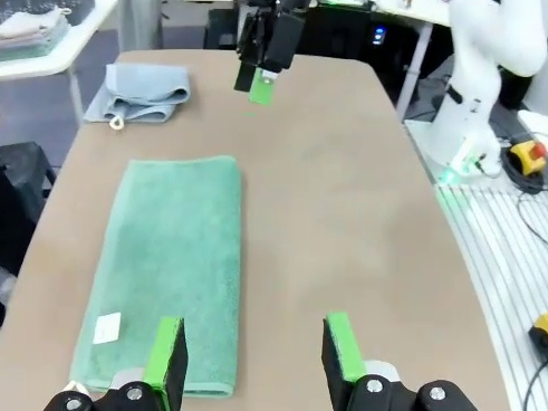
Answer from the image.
[request] How far back from the lens is the surface at <78, 41>?
A) 36.6 inches B) 9.6 inches C) 18.8 inches D) 4.9 inches
[reply] A
[request] Tell me if the surface at <214, 410> is farther away than the surface at <188, 24>.
A) Yes B) No
[reply] B
[request] Between the surface at <169, 84> and the surface at <399, 98>, which is nearer the lens?
A) the surface at <399, 98> B) the surface at <169, 84>
[reply] B
[request] What depth would a depth sensor at the camera report for the surface at <0, 2>?
A) 58.9 inches B) 35.4 inches C) 98.3 inches
[reply] B
[request] Give me the depth of the surface at <175, 122>.
A) 14.3 inches B) 27.0 inches
[reply] B
[request] Measure the surface at <188, 24> to the surface at <0, 2>, straight line.
A) 95.8 inches B) 181.9 inches
[reply] A
[request] Give an estimate of the distance between the surface at <214, 410> and the surface at <399, 98>.
A) 85.2 inches B) 349.9 inches C) 42.0 inches D) 172.6 inches
[reply] A
